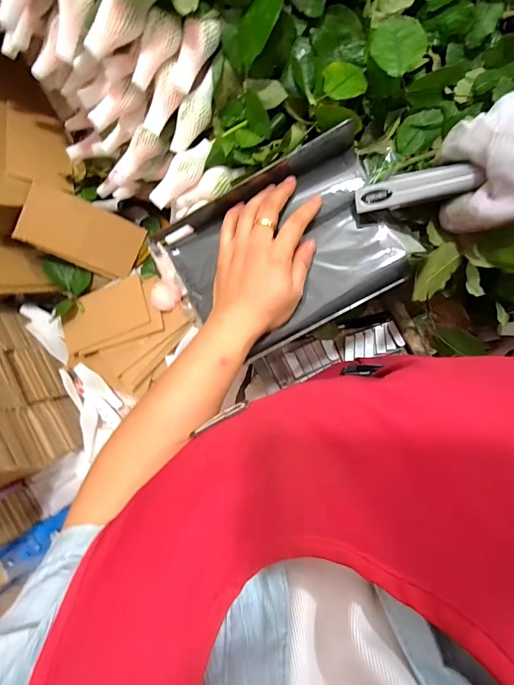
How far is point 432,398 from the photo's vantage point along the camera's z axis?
0.17 metres

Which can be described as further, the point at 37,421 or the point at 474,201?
the point at 37,421

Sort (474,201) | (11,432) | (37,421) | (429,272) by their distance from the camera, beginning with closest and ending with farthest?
(474,201) → (429,272) → (11,432) → (37,421)

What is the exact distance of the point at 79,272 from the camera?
55.5 cm

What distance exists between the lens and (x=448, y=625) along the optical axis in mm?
105

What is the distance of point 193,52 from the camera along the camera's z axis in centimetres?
33.1

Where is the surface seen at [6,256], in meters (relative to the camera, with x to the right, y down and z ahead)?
(-0.358, -0.123, 0.508)

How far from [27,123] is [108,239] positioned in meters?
0.20

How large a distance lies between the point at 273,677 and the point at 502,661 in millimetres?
68

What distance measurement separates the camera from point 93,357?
0.55 metres

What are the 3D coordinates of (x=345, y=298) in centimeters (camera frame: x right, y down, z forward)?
(9.1, -4.5, 36.3)

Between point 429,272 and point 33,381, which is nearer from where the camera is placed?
point 429,272

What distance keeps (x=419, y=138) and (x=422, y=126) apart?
0.01 metres

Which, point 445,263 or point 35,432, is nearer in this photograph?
point 445,263

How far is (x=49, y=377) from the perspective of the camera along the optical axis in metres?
0.54

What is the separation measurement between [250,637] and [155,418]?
196 millimetres

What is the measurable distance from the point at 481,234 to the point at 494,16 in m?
0.21

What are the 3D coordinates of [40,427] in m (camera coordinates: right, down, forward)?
(-0.300, 0.117, 0.493)

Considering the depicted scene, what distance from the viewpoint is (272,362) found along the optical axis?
0.53m

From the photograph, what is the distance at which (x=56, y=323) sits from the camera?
555 millimetres

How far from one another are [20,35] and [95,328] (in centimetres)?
34.5

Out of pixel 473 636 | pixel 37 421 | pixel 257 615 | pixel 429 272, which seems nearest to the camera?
pixel 473 636

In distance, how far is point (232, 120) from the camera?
37.8 cm
